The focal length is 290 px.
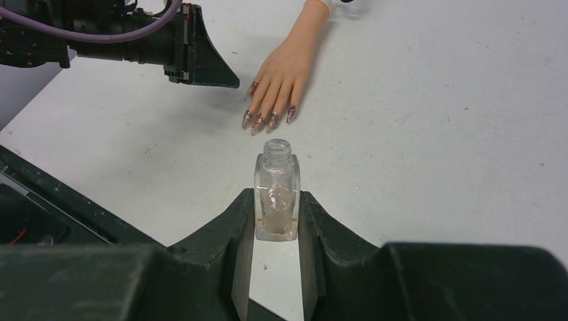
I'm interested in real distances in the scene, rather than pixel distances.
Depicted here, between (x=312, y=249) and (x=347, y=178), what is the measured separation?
0.306m

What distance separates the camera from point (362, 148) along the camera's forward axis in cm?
39.2

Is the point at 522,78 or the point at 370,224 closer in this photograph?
the point at 370,224

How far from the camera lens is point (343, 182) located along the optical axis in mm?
374

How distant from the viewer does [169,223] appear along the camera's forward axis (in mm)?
403

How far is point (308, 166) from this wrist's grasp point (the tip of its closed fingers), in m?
0.251

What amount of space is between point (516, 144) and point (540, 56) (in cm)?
15.5

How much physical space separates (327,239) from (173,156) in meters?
0.419

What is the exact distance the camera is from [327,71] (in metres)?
0.473

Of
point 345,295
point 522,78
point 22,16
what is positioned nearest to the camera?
point 345,295

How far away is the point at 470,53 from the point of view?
429 millimetres

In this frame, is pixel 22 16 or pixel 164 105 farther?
pixel 164 105

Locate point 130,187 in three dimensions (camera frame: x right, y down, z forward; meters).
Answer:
(-0.234, 0.043, 0.447)

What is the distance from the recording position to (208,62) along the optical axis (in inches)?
15.74

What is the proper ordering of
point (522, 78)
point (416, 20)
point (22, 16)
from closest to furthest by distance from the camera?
point (22, 16)
point (522, 78)
point (416, 20)

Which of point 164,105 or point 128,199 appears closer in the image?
point 128,199

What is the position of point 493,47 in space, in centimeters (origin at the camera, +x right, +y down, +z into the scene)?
(31.3, -16.8, 42.5)

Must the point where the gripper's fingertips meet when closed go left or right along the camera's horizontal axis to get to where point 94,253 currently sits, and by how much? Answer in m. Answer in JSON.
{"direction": "left", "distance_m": 0.018}

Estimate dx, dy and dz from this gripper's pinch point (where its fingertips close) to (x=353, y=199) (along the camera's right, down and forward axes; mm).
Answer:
(92, 31, 212)

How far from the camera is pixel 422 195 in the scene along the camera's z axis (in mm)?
345

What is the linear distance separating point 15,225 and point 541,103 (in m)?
0.752

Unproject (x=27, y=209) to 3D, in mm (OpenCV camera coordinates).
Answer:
(-397, 77, 447)

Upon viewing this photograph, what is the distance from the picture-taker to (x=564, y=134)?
343 mm

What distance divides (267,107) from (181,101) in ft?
0.572

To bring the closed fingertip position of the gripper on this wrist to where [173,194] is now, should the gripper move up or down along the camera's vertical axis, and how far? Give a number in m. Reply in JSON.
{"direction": "down", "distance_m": 0.032}

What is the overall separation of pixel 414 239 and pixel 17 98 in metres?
0.827

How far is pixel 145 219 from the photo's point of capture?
1.360ft
